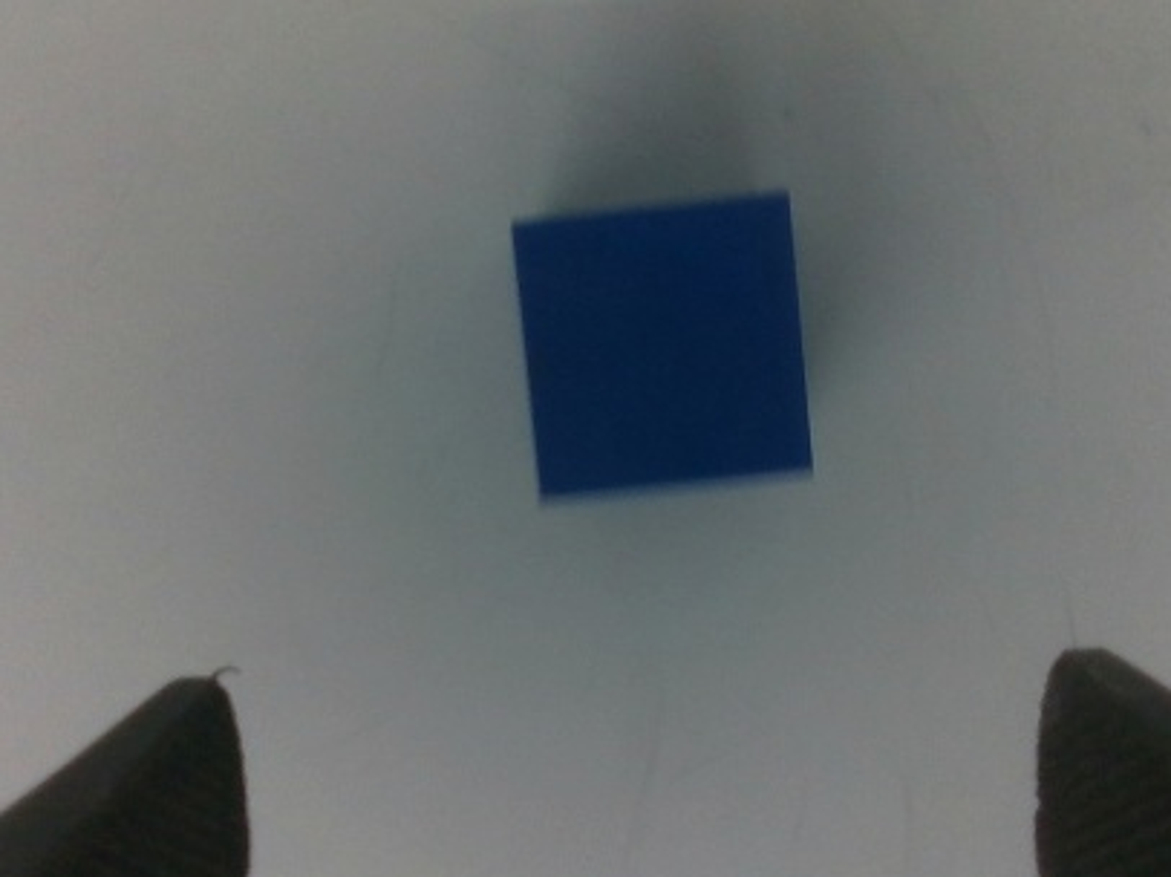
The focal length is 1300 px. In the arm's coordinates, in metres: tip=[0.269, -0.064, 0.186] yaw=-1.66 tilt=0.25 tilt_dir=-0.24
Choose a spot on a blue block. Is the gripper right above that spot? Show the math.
Blue block: at (653, 284)
Going straight down, the gripper lands at: (597, 517)
Error right in the picture ≈ 0.010 m
Error up in the picture ≈ 0.042 m
Picture right, in the arm's axes = (cos(yaw), sin(yaw)) = (cos(-1.66), sin(-1.66)) = (-0.089, -0.996)
Picture up, in the arm's axes = (-sin(yaw), cos(yaw)) = (0.996, -0.089)
Move = error right × picture right + error up × picture up = 0.010 × (-0.089, -0.996) + 0.042 × (0.996, -0.089) = (0.041, -0.014) m
Goal = tip + move = (0.269, -0.064) + (0.041, -0.014) = (0.310, -0.078) m
Length of the move = √(0.041² + (-0.014)²) = 0.043 m
Lined up (within 0.02 m)? 0.043 ≥ 0.02, so no
